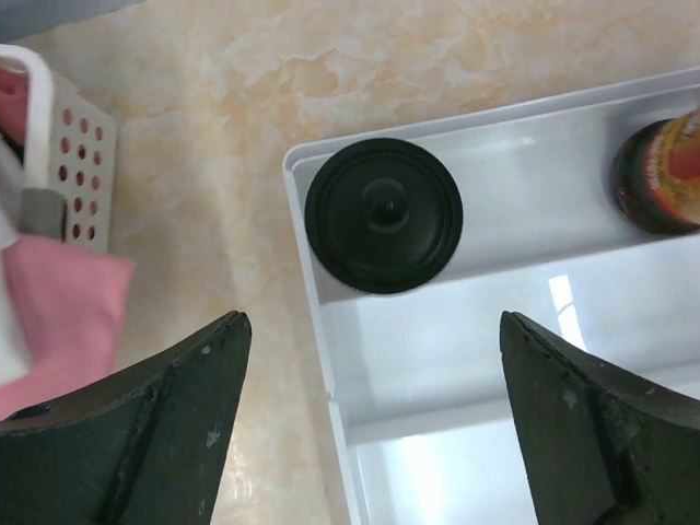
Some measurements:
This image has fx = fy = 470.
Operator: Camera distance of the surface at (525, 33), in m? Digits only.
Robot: 0.289
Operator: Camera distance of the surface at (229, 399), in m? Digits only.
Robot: 0.130
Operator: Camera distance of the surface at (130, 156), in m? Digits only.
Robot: 0.308
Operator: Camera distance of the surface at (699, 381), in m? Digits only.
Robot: 0.275
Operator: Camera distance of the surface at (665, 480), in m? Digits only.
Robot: 0.064
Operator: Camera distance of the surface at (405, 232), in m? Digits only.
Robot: 0.180
